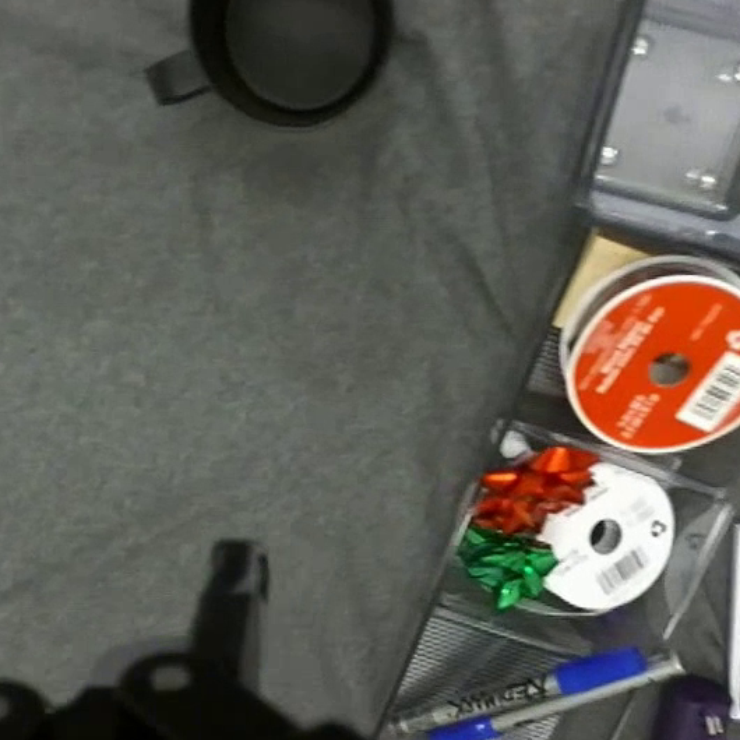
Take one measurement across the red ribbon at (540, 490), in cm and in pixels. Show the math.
True size ≈ 6.8 cm
Opposite edges: (473, 518), (589, 470)
Size in pixels = √((589 − 473)² + (518 − 470)²) = 126 px
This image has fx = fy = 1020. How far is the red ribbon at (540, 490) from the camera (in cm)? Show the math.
Depth = focal length × true size / size in pixels = 1020 × 6.8 / 126 = 55.0 cm
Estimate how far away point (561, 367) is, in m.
0.52
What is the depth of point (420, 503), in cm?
58.9
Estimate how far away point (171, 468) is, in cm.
58.0
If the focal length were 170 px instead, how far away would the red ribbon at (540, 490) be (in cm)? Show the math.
Depth = focal length × true size / size in pixels = 170 × 6.8 / 126 = 9.2 cm
